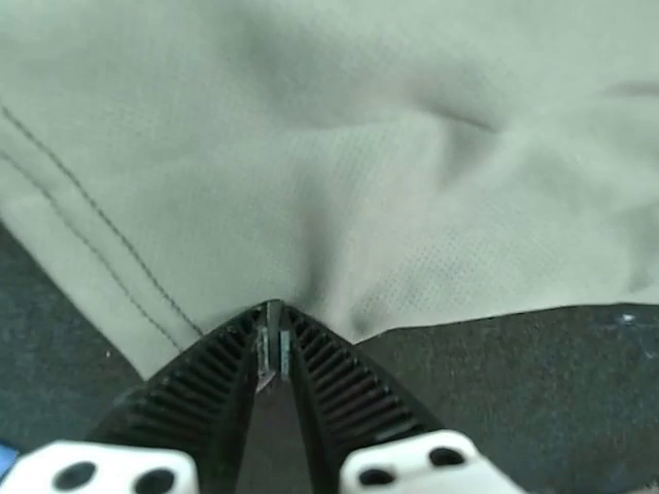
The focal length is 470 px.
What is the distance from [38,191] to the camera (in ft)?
0.45

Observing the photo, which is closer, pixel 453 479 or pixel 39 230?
pixel 453 479

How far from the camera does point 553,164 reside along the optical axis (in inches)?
5.72

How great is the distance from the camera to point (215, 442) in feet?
0.32

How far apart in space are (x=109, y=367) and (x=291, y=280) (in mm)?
64

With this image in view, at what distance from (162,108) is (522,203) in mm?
113

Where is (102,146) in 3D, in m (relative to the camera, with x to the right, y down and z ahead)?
(-0.060, -0.026, 0.131)

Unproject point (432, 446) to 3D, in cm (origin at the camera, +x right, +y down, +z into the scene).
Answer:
(2.3, 4.1, 9.3)

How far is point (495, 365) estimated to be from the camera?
0.16m

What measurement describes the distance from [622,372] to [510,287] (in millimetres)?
54

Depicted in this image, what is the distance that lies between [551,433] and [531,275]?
0.243 ft

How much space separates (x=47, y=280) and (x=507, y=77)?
14.2 centimetres

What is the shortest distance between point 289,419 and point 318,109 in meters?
0.11

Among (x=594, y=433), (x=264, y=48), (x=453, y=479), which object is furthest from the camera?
(x=594, y=433)

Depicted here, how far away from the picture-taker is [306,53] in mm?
119

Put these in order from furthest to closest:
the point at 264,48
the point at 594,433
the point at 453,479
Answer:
the point at 594,433 → the point at 264,48 → the point at 453,479

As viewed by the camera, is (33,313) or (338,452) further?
(33,313)

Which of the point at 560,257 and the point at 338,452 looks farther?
the point at 560,257

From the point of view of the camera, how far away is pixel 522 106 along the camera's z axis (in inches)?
5.27

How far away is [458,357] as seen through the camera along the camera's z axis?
6.19 inches

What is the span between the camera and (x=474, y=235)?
0.500 feet

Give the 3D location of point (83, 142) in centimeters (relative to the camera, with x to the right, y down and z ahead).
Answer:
(-6.5, -2.7, 13.1)

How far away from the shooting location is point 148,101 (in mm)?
126
